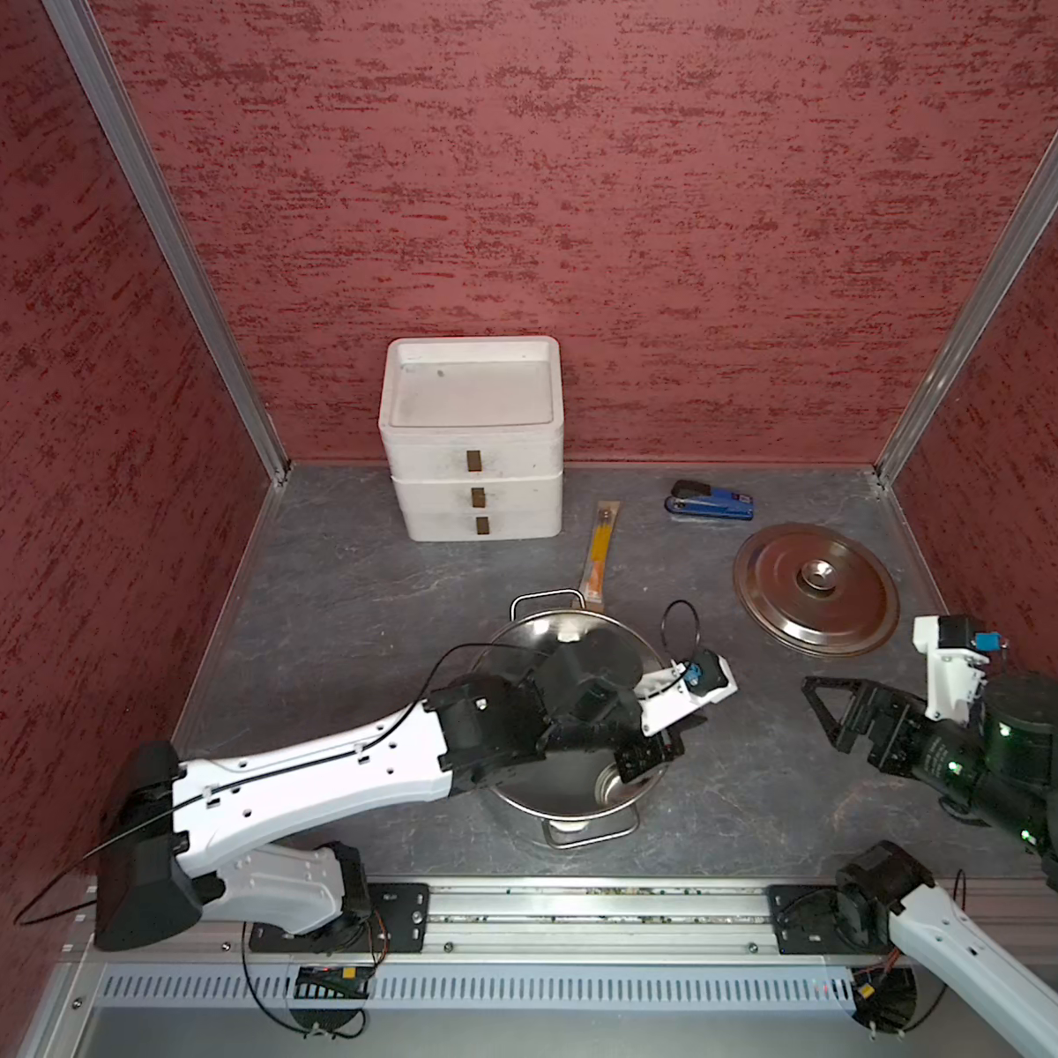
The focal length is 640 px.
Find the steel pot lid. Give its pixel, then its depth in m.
(817, 590), 1.038 m
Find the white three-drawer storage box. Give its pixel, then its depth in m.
(472, 429), 0.931 m
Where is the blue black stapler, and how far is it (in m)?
(691, 497), 1.186 m
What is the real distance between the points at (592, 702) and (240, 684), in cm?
68.1
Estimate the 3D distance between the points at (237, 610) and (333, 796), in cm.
72.9
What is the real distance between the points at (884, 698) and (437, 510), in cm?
71.6
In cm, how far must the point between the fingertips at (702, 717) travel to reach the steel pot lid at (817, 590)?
48.2
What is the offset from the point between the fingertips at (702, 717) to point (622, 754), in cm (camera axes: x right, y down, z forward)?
-8.8, 1.9, -5.2
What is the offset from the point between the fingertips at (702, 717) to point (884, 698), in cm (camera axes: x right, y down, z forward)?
12.7, -5.0, -11.6
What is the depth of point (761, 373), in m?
1.108
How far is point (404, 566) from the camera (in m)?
1.083
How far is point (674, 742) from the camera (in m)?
0.569
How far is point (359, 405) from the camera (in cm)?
116.7
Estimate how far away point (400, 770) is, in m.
0.460
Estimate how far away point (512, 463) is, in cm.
98.1
